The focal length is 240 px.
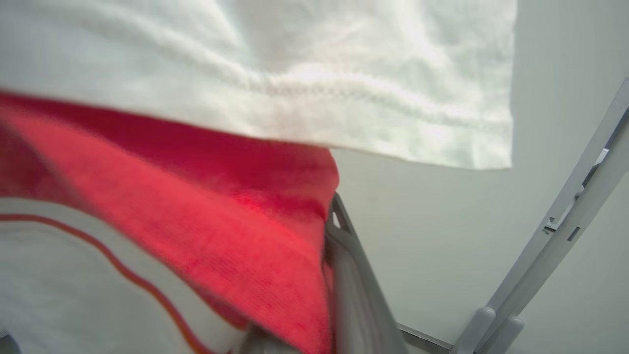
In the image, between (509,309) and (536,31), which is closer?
(536,31)

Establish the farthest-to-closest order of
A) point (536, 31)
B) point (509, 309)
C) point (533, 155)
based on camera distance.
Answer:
1. point (509, 309)
2. point (533, 155)
3. point (536, 31)

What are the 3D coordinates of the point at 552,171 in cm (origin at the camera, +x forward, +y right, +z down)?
(46.3, 47.5, -1.1)

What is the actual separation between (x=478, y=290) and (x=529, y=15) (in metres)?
0.587

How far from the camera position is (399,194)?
56.8 centimetres

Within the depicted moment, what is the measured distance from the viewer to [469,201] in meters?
0.525

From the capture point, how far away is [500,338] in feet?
1.879

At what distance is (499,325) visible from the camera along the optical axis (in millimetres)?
571

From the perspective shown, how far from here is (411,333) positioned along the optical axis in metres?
0.655

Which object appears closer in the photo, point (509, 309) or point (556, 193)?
point (556, 193)

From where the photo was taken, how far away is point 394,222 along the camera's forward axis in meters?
0.591

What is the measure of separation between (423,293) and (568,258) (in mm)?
318

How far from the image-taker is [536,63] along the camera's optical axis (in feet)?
1.390

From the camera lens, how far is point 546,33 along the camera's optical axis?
15.99 inches

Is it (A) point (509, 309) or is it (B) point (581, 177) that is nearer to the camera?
(B) point (581, 177)

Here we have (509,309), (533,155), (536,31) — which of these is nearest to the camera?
(536,31)

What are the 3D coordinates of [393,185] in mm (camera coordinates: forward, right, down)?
(566, 186, 19)

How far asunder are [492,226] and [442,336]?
34.3 cm

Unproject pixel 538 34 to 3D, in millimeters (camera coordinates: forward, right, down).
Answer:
(410, 405, -259)

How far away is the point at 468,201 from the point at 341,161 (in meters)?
0.294

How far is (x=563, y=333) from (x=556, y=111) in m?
0.518

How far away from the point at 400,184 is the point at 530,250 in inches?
12.31

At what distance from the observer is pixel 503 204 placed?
505 mm
